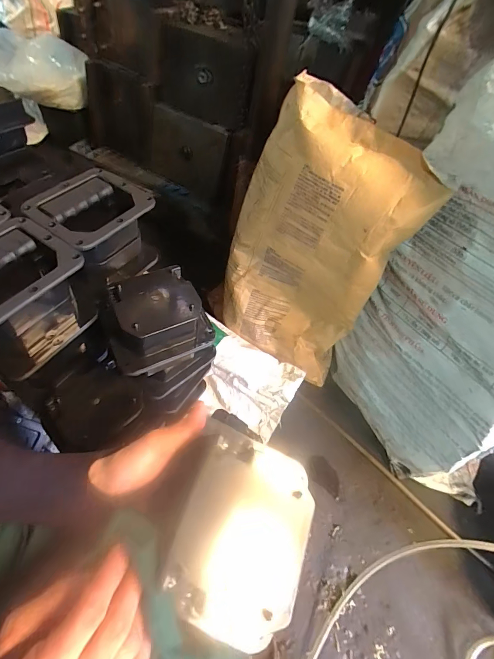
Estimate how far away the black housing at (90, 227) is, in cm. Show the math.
Endpoints: (20, 207), (154, 207)
Real size ≈ 20.5 cm
Size in the image = 154 - 20 = 134 px
Focal length ≈ 340 px
Distance from the camera = focal length × real size / size in the image = 340 × 20.5 / 134 = 52.0 cm
